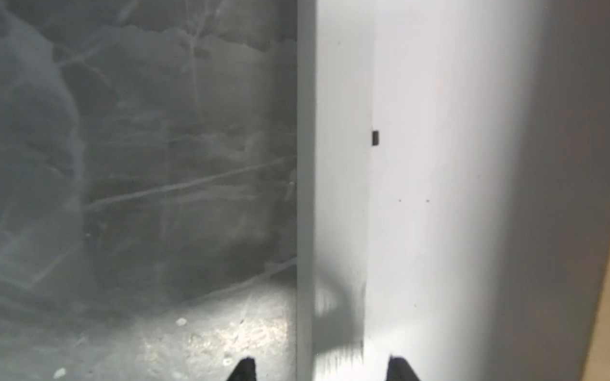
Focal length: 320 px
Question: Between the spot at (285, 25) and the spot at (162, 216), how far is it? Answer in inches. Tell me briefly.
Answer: They're about 2.9 inches apart.

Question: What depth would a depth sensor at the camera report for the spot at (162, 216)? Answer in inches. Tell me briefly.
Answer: The depth is 4.3 inches.

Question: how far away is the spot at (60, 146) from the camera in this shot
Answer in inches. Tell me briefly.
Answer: The spot at (60, 146) sits about 4.0 inches away.

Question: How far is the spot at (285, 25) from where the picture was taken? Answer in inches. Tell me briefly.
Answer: 4.3 inches from the camera.

